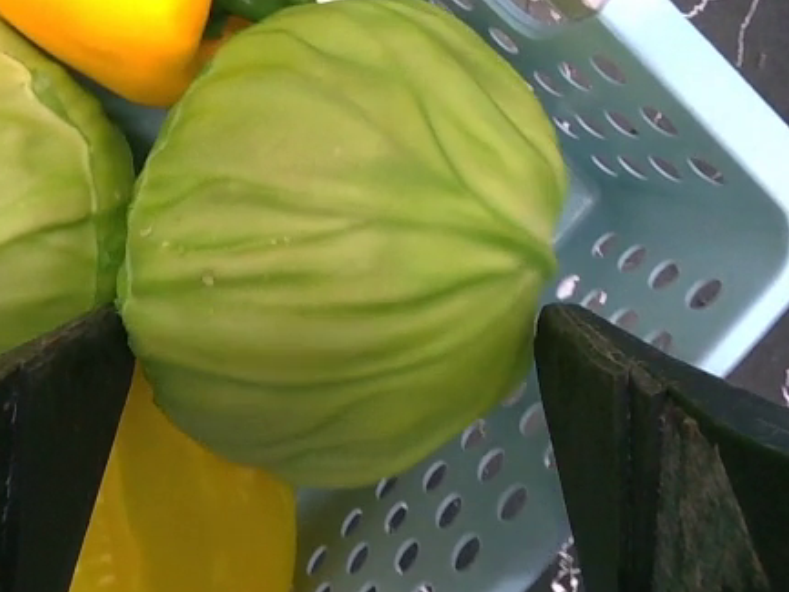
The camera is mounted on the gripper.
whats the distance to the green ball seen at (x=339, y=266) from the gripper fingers The gap is 39 mm.
